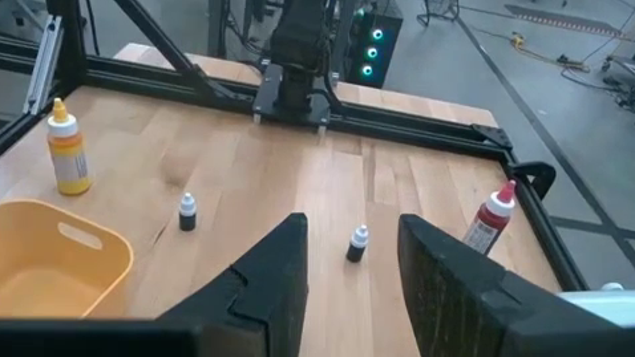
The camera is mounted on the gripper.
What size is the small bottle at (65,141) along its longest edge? 113 millimetres
